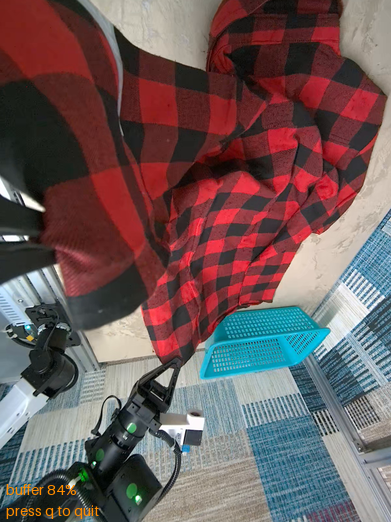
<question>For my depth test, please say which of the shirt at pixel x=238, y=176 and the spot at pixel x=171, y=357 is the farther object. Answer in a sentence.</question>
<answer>Of the shirt at pixel x=238, y=176 and the spot at pixel x=171, y=357, the more remote from the camera is the spot at pixel x=171, y=357.</answer>
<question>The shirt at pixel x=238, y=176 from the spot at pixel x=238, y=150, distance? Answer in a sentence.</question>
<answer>The estimated distance from the spot at pixel x=238, y=150 to the shirt at pixel x=238, y=176 is 4.3 cm.</answer>
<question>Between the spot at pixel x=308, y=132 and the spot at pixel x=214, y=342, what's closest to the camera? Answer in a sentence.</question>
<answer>Out of the spot at pixel x=308, y=132 and the spot at pixel x=214, y=342, closest to the camera is the spot at pixel x=308, y=132.</answer>
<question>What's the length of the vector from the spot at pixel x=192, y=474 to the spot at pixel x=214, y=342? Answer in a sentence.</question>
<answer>The distance of the spot at pixel x=192, y=474 from the spot at pixel x=214, y=342 is about 37.6 cm.</answer>
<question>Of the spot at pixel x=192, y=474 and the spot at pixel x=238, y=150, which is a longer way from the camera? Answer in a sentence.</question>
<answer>Of the spot at pixel x=192, y=474 and the spot at pixel x=238, y=150, the one farther from the camera is the spot at pixel x=192, y=474.</answer>
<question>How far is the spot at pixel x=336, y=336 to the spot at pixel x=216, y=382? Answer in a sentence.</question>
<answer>Between the spot at pixel x=336, y=336 and the spot at pixel x=216, y=382, the distance is 42.3 cm.</answer>
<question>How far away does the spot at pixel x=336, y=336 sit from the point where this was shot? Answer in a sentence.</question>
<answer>The estimated depth of the spot at pixel x=336, y=336 from the camera is 76.2 cm.</answer>
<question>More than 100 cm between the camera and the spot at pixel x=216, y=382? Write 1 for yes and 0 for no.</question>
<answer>0</answer>
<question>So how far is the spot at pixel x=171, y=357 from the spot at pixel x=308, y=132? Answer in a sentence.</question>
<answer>The distance from the spot at pixel x=171, y=357 to the spot at pixel x=308, y=132 is 45.6 cm.</answer>
